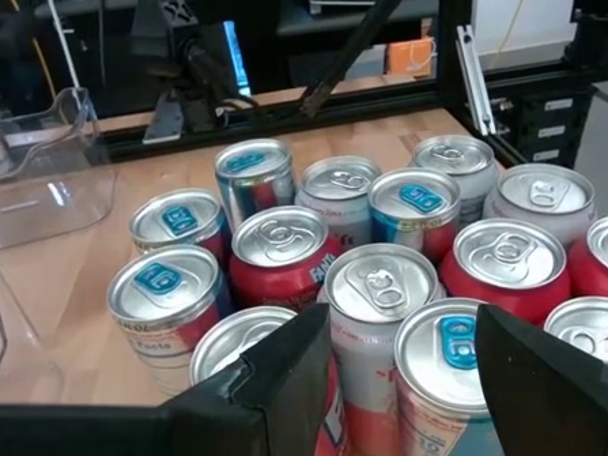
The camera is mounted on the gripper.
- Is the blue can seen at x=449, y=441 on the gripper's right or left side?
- Right.
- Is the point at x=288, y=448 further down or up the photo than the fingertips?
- Down.
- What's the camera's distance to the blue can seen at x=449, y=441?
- About 6.2 inches.
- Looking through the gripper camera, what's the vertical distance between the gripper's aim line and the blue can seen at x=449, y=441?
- Down 2.5 inches.
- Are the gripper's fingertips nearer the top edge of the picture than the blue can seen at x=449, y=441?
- Yes.
